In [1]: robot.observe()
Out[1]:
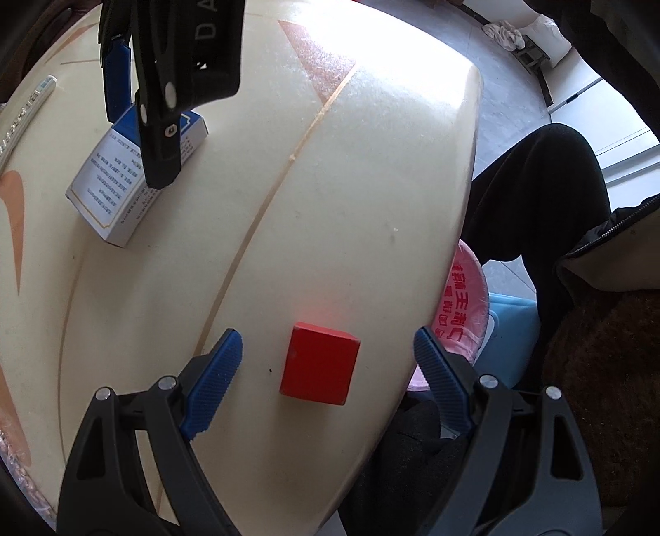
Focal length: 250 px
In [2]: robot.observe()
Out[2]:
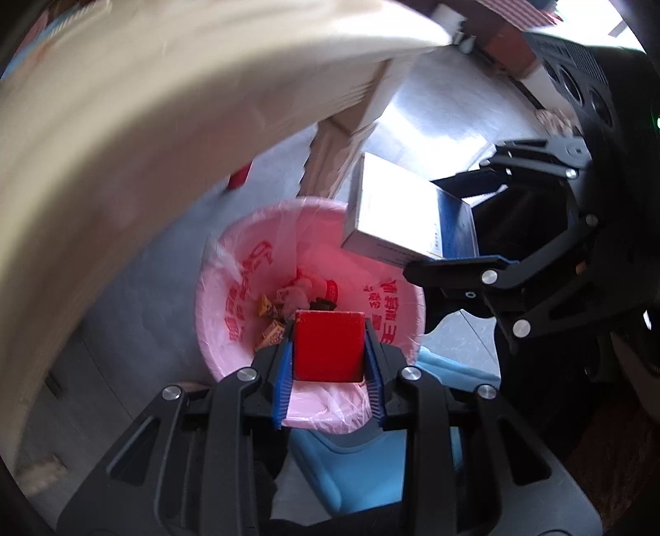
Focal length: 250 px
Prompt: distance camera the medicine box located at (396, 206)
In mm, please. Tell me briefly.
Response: Looks like 124 millimetres.

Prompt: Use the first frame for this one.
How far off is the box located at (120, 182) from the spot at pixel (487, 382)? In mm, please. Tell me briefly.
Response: I get 184 millimetres.

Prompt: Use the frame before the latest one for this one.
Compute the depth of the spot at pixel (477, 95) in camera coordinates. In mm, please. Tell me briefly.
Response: Somewhere near 193 millimetres.

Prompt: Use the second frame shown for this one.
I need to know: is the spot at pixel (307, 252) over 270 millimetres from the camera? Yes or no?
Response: yes

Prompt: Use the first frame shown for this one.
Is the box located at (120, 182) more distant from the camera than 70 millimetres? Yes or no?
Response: yes

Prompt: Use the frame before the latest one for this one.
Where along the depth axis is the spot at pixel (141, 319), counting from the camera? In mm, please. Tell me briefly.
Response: I'd say 110 millimetres.

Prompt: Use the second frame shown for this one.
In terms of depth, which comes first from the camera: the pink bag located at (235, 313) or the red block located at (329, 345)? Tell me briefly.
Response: the red block

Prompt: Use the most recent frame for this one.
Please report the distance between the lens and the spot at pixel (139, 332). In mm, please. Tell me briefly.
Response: The camera is 426 millimetres from the spot at pixel (139, 332).

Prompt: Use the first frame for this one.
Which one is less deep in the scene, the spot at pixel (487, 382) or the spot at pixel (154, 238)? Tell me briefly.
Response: Pretty sure it's the spot at pixel (487, 382).

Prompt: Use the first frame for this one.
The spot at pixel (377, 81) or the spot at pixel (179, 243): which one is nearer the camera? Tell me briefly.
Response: the spot at pixel (179, 243)

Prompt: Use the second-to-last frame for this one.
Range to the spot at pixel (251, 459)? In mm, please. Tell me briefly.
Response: Roughly 112 millimetres.

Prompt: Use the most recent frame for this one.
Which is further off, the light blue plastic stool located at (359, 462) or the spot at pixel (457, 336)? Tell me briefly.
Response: The spot at pixel (457, 336) is farther.

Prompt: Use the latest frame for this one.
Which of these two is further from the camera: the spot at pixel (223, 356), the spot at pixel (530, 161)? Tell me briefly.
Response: It would be the spot at pixel (223, 356).

